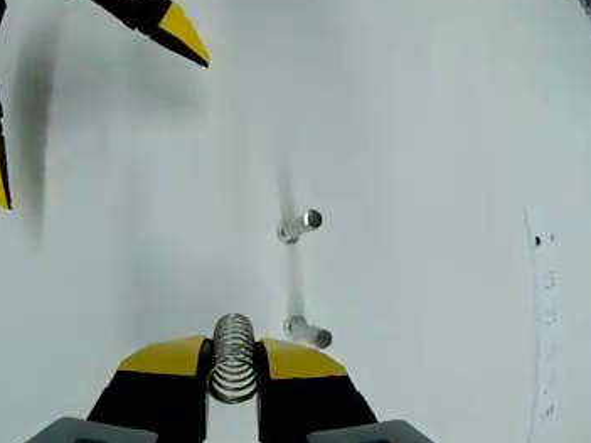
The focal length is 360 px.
(1) depth from camera for the spot at (425,273)
(in cm) A rough figure will do.
Solution: 29
(2) Give me the range from the camera to the spot at (438,9). (in cm) A rough figure will do.
Solution: 36
(3) 10 centimetres: is the spot at (73,398) farther than that from the camera? True or false?
Solution: true
